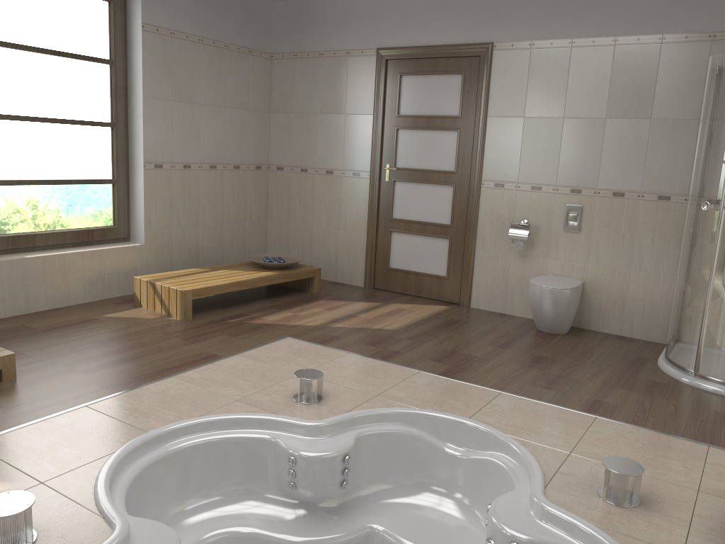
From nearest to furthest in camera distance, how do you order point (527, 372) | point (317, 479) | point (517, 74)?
point (317, 479) → point (527, 372) → point (517, 74)

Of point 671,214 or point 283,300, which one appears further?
point 283,300

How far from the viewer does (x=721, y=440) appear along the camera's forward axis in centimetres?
295

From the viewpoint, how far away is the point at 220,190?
581 centimetres

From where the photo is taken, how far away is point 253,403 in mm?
3091

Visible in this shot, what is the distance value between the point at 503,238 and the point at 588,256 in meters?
0.67

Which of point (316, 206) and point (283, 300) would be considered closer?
point (283, 300)

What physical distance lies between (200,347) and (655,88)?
352 cm

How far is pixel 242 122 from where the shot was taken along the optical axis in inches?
233

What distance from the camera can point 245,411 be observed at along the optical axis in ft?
9.83

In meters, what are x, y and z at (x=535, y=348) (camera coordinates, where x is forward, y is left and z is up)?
(4.24, -1.17, -0.52)

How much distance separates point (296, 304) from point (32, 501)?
127 inches

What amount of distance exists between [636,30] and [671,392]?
8.19 feet

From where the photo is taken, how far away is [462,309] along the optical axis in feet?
17.1

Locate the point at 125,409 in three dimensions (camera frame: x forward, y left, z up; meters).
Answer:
(2.94, 1.11, -0.64)

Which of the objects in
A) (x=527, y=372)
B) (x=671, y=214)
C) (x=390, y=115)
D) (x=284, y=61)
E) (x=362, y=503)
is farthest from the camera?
(x=284, y=61)

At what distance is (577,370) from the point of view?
385 centimetres

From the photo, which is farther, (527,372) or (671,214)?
(671,214)

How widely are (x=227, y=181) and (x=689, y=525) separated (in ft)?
15.4

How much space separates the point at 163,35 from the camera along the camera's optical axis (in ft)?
16.5

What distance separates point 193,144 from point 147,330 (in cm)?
197

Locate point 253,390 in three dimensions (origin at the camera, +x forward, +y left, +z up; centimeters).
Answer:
(325, 57, -61)

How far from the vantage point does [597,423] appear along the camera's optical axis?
3074mm
